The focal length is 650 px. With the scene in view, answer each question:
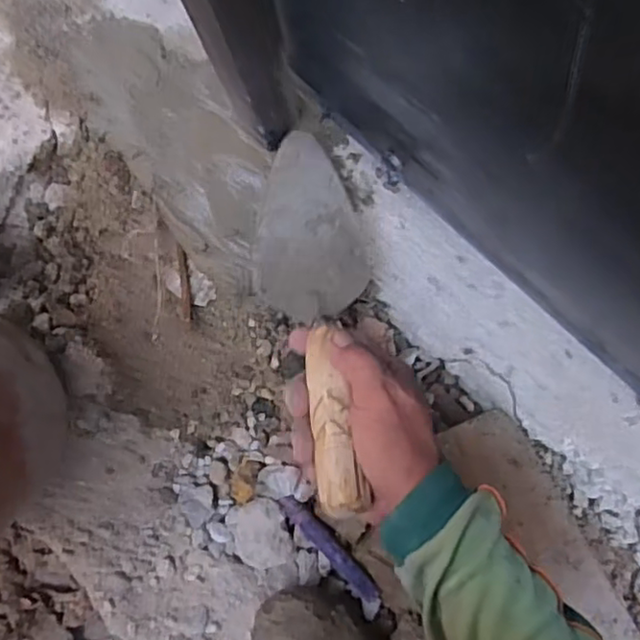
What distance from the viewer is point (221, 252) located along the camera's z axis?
57.2 cm

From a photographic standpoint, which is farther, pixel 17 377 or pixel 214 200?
pixel 214 200

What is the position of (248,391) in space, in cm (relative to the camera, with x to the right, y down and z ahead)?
(-6.5, 6.5, 59.0)

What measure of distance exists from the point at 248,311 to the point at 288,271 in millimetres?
97

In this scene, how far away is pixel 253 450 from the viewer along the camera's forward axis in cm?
58.3

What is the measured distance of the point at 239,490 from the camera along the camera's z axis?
0.58m

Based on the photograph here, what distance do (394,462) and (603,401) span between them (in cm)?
25.1

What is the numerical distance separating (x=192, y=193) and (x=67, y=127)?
135 mm

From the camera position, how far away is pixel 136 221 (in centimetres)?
61.6

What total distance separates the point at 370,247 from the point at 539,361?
17.2cm

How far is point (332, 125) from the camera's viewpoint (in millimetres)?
573

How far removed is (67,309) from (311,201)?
0.846ft

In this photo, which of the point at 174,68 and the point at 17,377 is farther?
the point at 174,68

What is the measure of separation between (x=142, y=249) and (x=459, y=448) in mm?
337

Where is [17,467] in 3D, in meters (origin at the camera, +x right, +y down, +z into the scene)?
(-0.230, 0.112, 0.494)

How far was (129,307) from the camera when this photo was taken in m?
0.61

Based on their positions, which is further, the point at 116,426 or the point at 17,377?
the point at 116,426

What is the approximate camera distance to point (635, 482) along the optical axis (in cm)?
53.5

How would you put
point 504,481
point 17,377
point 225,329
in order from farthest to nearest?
point 225,329, point 504,481, point 17,377

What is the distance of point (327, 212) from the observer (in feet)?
1.71

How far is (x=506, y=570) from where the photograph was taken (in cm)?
36.2

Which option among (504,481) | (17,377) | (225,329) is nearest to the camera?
(17,377)

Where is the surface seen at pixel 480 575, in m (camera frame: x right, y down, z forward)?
(0.089, 0.142, 0.362)
